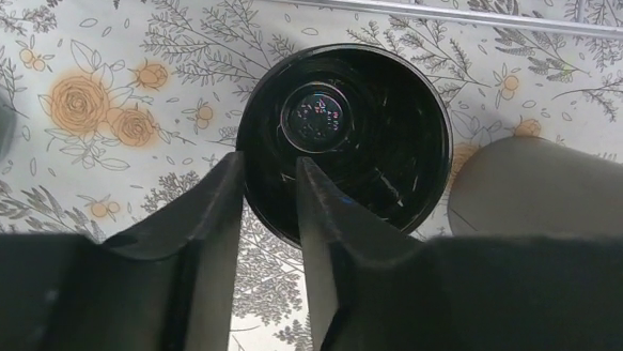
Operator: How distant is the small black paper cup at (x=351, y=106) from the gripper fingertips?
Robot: roughly 8.1 centimeters
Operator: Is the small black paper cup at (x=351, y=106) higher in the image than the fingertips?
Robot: yes
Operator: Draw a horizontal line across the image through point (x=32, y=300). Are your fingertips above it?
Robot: yes
